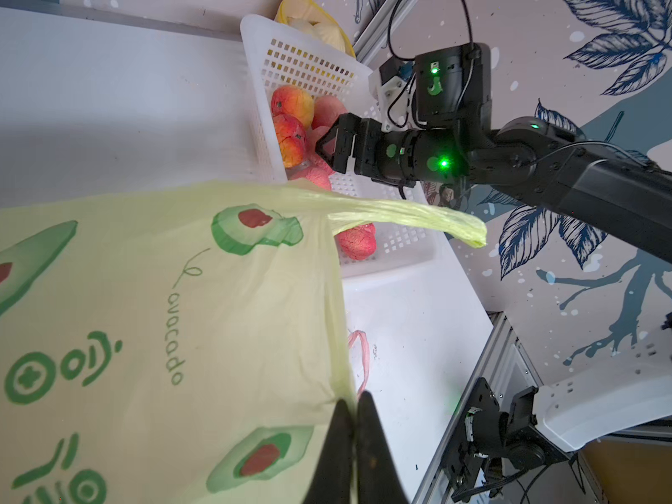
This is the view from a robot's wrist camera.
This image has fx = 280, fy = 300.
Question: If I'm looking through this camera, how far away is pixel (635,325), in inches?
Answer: It's roughly 21.5 in from the lens.

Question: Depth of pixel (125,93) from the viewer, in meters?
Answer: The depth is 0.346 m.

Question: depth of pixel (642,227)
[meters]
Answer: About 0.219 m from the camera.

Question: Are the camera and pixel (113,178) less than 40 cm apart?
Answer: Yes.

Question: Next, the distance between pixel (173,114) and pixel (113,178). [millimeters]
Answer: Around 115 mm, point to point.

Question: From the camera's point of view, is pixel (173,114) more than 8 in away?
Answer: Yes.

